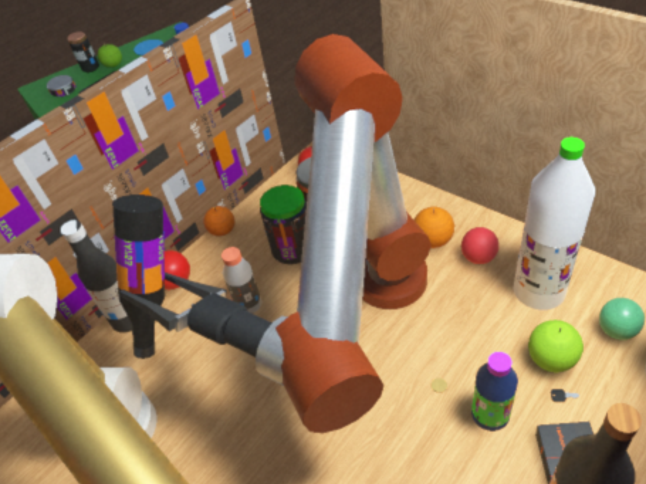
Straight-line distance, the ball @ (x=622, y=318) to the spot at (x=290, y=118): 194 centimeters.
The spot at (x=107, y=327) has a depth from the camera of 109 centimeters.
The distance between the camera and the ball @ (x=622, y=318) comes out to 89 centimeters.
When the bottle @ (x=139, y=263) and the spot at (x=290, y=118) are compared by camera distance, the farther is the spot at (x=290, y=118).
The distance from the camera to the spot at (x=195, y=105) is 125 centimeters.
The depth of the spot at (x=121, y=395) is 85 centimeters.
